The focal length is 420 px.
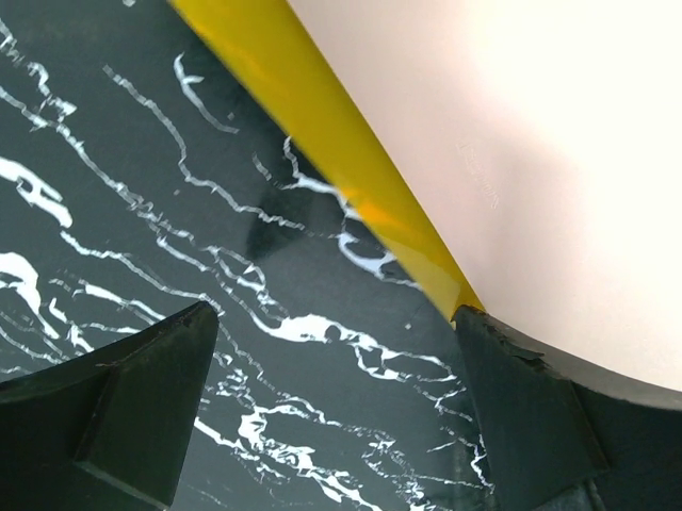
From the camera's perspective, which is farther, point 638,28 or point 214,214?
point 214,214

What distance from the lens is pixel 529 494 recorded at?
0.09 m

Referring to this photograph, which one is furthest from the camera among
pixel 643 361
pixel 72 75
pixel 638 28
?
pixel 643 361

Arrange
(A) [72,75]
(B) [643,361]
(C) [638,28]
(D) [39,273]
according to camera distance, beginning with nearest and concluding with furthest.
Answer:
(C) [638,28] → (A) [72,75] → (B) [643,361] → (D) [39,273]

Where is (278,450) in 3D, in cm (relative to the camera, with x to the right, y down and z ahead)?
(-3.5, 10.6, 22.8)

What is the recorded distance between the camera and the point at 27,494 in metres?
0.06

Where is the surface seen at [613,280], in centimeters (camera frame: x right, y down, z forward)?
(9.3, 0.7, 14.2)

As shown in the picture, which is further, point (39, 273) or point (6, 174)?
point (39, 273)

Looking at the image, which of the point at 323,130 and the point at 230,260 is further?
the point at 230,260

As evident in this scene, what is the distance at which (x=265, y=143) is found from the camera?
0.449 feet

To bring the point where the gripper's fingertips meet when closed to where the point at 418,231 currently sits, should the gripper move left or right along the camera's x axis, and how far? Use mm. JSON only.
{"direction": "right", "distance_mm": 28}

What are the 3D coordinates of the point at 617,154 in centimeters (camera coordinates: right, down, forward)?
(8.1, -3.1, 12.0)

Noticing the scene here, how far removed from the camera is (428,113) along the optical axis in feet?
0.41

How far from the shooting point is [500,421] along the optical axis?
109 mm

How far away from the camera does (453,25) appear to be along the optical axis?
0.11 metres

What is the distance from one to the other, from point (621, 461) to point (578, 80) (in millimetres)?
97

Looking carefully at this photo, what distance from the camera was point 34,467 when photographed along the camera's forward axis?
63mm

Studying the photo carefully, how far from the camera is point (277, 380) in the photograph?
7.77 inches

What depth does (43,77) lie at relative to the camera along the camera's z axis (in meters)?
0.14

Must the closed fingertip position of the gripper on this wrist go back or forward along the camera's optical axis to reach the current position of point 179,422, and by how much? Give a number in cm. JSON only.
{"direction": "back", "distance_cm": 3.3}

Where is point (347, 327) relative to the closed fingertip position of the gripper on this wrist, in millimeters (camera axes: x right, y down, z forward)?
(4, 9, 23)

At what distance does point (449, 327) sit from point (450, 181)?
6.1cm

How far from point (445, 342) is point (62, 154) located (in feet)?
0.54

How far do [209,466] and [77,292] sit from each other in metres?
0.13

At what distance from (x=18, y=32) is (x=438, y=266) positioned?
158mm

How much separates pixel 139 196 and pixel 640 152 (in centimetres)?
16.7

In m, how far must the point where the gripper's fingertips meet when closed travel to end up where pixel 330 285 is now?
0.02
